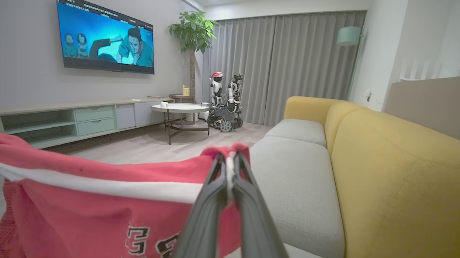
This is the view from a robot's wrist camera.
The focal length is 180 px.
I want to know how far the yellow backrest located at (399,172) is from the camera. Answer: It's roughly 43.1 centimeters from the lens.
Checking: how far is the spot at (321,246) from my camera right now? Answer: It's about 55.6 centimeters away.
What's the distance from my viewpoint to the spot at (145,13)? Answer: Somewhere near 269.6 centimeters.
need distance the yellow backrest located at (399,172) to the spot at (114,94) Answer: 286.9 centimeters
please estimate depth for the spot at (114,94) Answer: Somewhere near 245.1 centimeters.
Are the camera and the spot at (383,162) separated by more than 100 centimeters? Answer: no
